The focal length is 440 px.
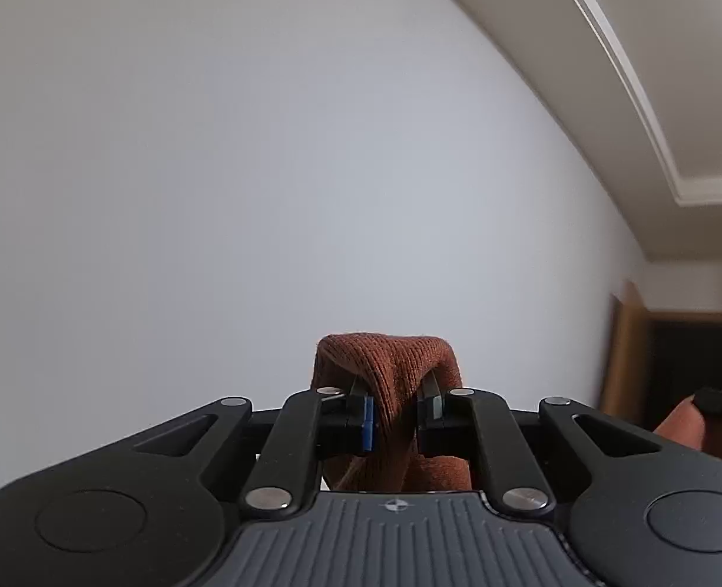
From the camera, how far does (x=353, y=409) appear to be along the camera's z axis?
0.351 feet

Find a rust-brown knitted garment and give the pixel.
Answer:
(387, 378)

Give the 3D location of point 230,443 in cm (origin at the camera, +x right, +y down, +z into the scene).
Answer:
(-2.6, 3.0, 8.2)

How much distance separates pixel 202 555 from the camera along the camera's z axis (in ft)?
0.162

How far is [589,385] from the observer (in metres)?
1.793

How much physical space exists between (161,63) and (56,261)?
1.296ft

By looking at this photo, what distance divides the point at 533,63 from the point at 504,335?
95.9 cm

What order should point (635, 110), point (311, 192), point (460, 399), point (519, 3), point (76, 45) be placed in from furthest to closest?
point (635, 110), point (519, 3), point (311, 192), point (76, 45), point (460, 399)

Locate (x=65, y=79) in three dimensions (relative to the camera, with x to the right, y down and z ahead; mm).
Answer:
(-521, -354, 571)

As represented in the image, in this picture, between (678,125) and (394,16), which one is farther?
(678,125)

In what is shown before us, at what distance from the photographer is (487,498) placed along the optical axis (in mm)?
63

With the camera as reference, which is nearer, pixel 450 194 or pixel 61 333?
pixel 61 333

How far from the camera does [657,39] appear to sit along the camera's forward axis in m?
1.081

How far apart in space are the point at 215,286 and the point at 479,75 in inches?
40.21

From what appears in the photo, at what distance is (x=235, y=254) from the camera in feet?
2.625

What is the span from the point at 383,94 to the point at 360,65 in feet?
0.308

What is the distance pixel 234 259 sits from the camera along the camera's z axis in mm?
798

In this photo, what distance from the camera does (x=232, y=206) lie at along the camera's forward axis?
0.792m

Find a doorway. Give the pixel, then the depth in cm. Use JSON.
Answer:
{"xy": [699, 355], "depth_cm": 189.7}
